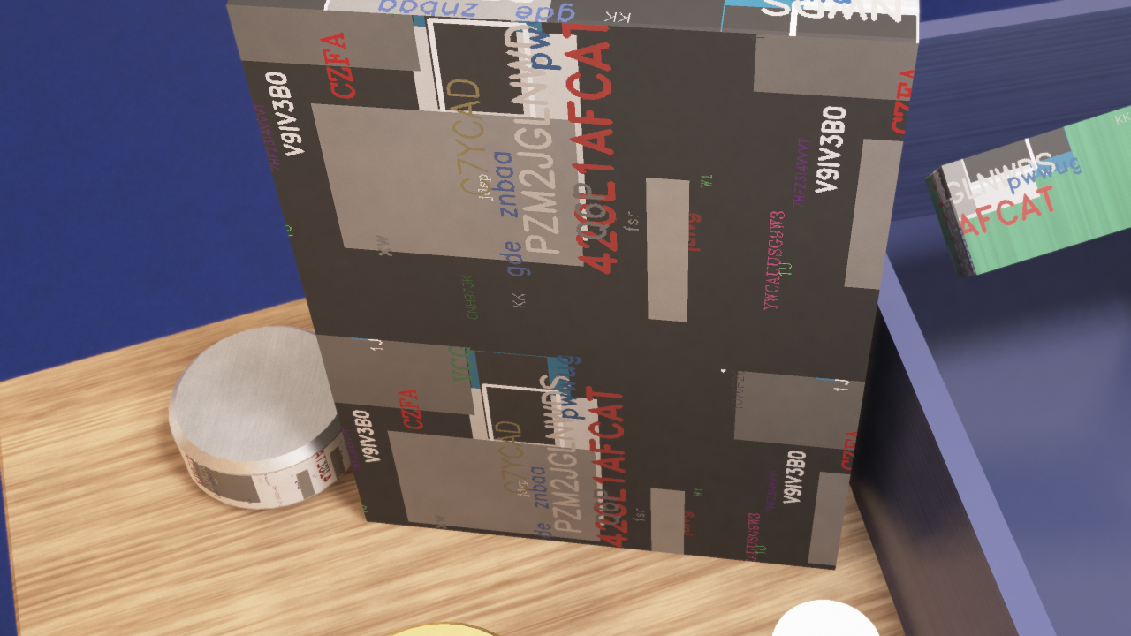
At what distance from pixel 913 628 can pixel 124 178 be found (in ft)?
5.994

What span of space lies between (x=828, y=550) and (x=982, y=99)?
9.33 inches

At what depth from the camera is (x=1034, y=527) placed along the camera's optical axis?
0.643 m

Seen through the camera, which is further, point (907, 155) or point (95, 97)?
point (95, 97)

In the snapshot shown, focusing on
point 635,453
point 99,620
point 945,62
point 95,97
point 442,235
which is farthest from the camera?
point 95,97

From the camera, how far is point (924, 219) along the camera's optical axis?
76.7 centimetres

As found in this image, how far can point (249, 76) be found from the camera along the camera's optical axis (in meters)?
0.474

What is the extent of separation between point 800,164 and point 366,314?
0.582 feet

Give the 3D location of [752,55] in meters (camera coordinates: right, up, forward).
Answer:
(0.054, 0.077, 0.437)

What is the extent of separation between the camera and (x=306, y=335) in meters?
0.694

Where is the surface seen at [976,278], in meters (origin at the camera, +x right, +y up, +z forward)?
(0.203, 0.019, 0.739)

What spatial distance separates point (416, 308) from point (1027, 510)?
28.7cm

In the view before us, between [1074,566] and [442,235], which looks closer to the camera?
[442,235]

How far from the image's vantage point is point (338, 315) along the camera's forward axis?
1.832 feet

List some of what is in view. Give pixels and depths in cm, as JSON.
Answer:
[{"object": "can", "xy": [259, 420], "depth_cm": 66.3}]

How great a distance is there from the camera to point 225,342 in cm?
69.4

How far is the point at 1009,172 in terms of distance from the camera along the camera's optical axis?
59.7 centimetres

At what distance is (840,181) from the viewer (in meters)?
0.469
